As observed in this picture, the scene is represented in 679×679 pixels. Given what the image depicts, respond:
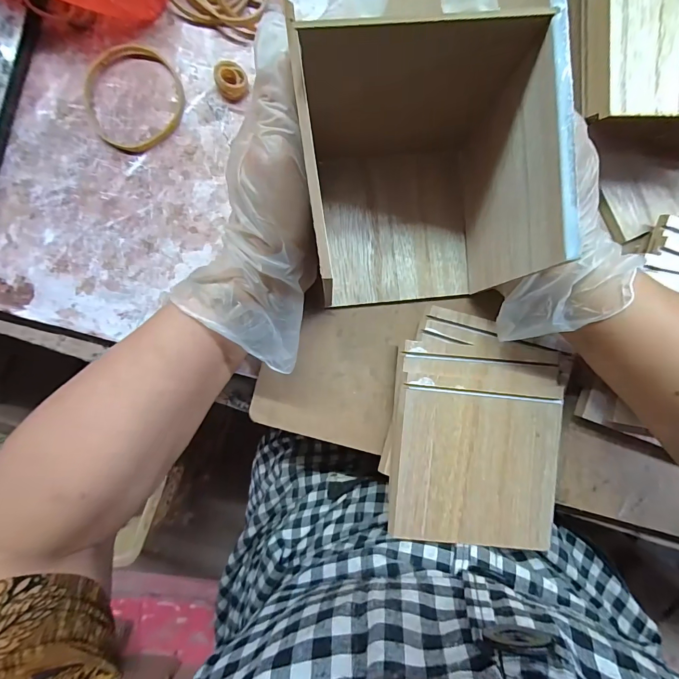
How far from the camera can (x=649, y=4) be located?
0.643 ft

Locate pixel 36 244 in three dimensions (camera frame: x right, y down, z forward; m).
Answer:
(-0.208, -0.065, 0.250)

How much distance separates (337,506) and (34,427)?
0.721ft

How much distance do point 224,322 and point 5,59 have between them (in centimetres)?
23.9

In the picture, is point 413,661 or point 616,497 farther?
point 616,497

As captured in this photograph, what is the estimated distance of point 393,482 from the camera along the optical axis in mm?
241

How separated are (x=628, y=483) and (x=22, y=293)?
17.52 inches

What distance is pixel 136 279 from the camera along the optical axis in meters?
0.252

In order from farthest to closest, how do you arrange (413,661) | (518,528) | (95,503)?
(518,528)
(95,503)
(413,661)

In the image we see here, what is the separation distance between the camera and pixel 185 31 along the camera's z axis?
0.245 metres

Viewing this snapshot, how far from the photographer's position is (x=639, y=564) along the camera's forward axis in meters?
0.703

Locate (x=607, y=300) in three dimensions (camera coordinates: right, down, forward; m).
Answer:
(0.134, -0.019, 0.182)

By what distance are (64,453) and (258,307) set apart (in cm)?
11.9

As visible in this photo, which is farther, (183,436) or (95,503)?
(183,436)

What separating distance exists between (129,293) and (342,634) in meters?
0.238

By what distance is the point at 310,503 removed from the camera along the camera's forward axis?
0.319 meters

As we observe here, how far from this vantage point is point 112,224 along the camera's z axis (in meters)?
0.249

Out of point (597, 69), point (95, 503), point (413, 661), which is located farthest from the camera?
point (597, 69)

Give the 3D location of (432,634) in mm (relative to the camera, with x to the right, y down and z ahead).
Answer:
(39, 125, 154)

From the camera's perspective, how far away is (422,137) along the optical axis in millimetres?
240

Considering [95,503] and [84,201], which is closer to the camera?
[95,503]

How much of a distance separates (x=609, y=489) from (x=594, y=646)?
13.7cm

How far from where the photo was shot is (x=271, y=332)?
7.99 inches
